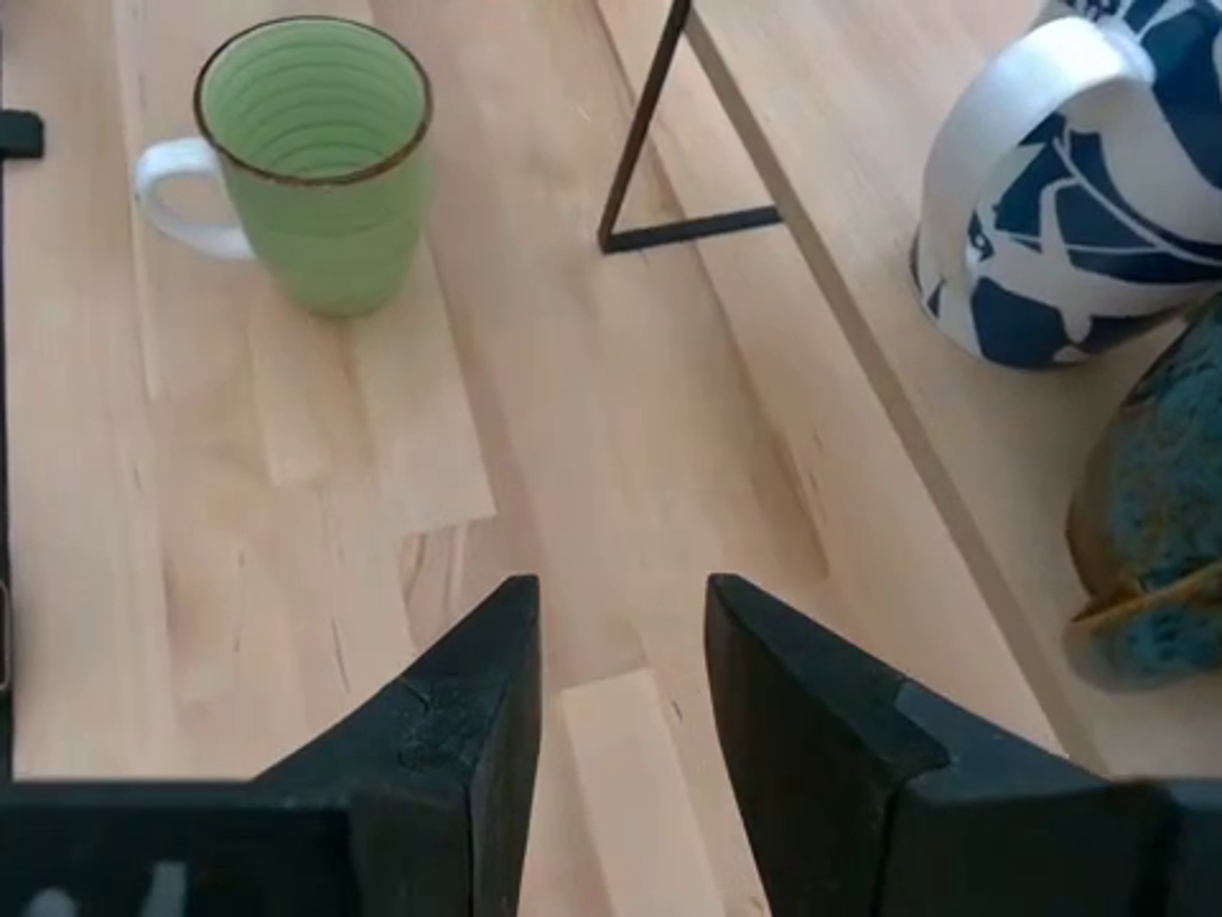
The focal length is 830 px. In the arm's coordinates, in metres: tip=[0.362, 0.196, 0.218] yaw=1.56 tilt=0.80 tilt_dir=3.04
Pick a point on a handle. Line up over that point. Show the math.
Handle: pixel (1078, 54)
Spot straight below the gripper: (522, 766)
Error right in the picture ≈ 0.098 m
Error up in the picture ≈ 0.120 m
Picture right, in the arm's axes = (cos(yaw), sin(yaw)) = (cos(1.56), sin(1.56)) = (0.011, 1.000)
Picture up, in the arm's axes = (-sin(yaw), cos(yaw)) = (-1.000, 0.011)
Move = error right · picture right + error up · picture up = 0.098 · (0.011, 1.000) + 0.120 · (-1.000, 0.011) = (-0.119, 0.099) m
Target = tip + move = (0.362, 0.196) + (-0.119, 0.099) = (0.243, 0.295) m
Length of the move = √((-0.119)² + 0.099²) = 0.155 m
Lined up to begin with (within 0.02 m)? 0.155 ≥ 0.02, so no
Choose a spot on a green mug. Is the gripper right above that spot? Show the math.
Green mug: pixel (314, 87)
Spot straight below the gripper: (522, 766)
Error right in the picture ≈ -0.098 m
Error up in the picture ≈ 0.255 m
Picture right, in the arm's axes = (cos(yaw), sin(yaw)) = (cos(1.56), sin(1.56)) = (0.011, 1.000)
Picture up, in the arm's axes = (-sin(yaw), cos(yaw)) = (-1.000, 0.011)
Move = error right · picture right + error up · picture up = -0.098 · (0.011, 1.000) + 0.255 · (-1.000, 0.011) = (-0.256, -0.095) m
Target = tip + move = (0.362, 0.196) + (-0.256, -0.095) = (0.106, 0.101) m
Length of the move = √((-0.256)² + (-0.095)²) = 0.273 m
Lined up (within 0.02 m)? 0.273 ≥ 0.02, so no
